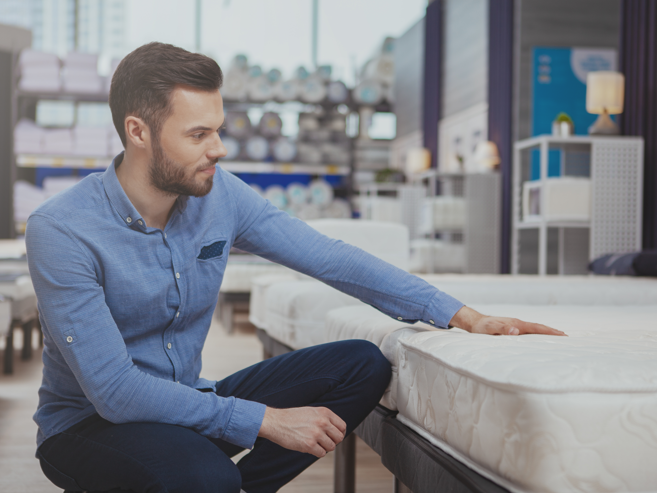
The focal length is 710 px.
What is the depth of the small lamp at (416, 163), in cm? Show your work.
Opposite edges: (413, 147), (413, 180)
Actual size ~ 32.8 cm
Apparent size = 180 - 147 = 33 px
Distance from the camera = focal length * actual size / apparent size = 710 * 32.8 / 33 = 705.7 cm
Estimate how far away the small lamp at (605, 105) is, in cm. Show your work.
Opposite edges: (605, 70), (605, 134)
Actual size ~ 37.6 cm
Apparent size = 134 - 70 = 64 px
Distance from the camera = focal length * actual size / apparent size = 710 * 37.6 / 64 = 417.1 cm
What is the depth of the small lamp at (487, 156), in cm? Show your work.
Opposite edges: (485, 140), (485, 172)
Actual size ~ 25.5 cm
Apparent size = 172 - 140 = 32 px
Distance from the camera = focal length * actual size / apparent size = 710 * 25.5 / 32 = 565.8 cm
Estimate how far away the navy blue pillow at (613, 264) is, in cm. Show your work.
Opposite edges: (588, 265), (633, 267)
Actual size ~ 23.1 cm
Apparent size = sqrt((633 - 588)**2 + (267 - 265)**2) = 45 px
Distance from the camera = focal length * actual size / apparent size = 710 * 23.1 / 45 = 364.5 cm
